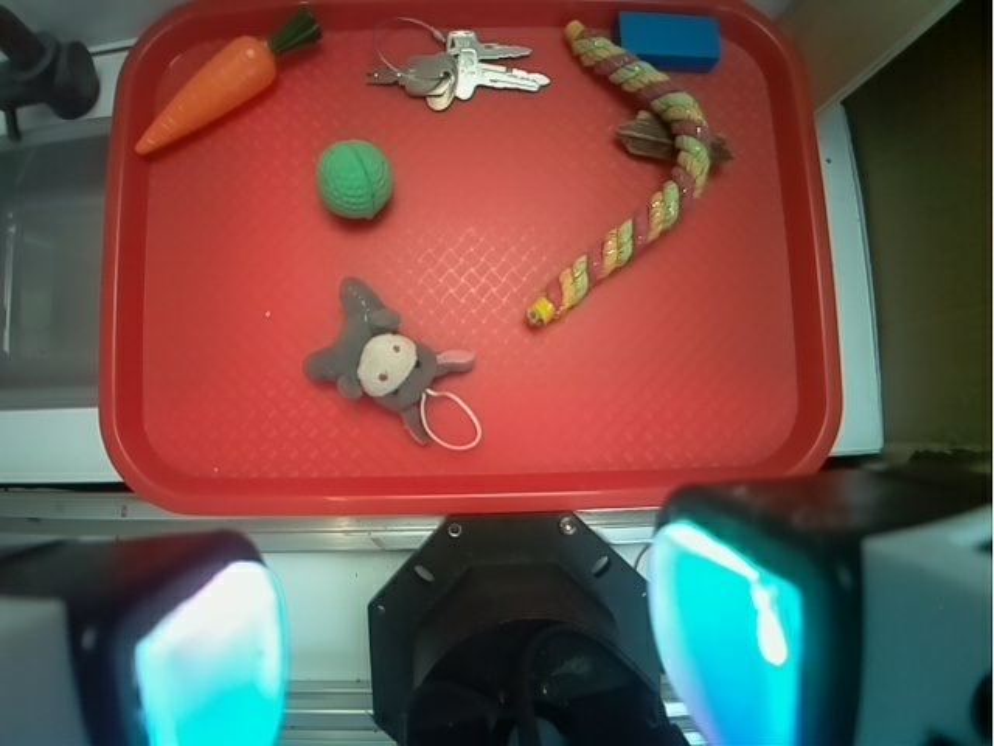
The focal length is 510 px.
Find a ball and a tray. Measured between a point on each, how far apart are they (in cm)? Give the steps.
Ball: at (353, 177), depth ≈ 25.1 cm
Tray: at (746, 421), depth ≈ 27.4 cm
Offset across the image ≈ 24.1 cm
Depth offset = 27.4 - 25.1 = 2.3 cm
Straight-line distance = sqrt(offset across the image^2 + depth offset^2) = sqrt(24.1^2 + 2.3^2) = 24.2 cm
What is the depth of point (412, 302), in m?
0.275
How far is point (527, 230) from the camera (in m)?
0.278
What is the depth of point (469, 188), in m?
0.279
